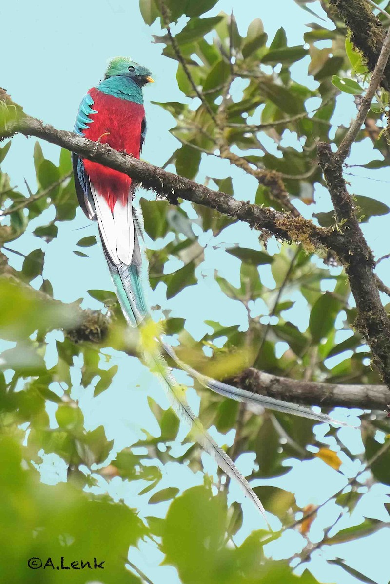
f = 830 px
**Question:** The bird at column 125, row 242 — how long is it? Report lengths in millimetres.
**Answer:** about 810 millimetres

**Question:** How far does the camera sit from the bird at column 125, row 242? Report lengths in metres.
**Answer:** about 1.413 metres

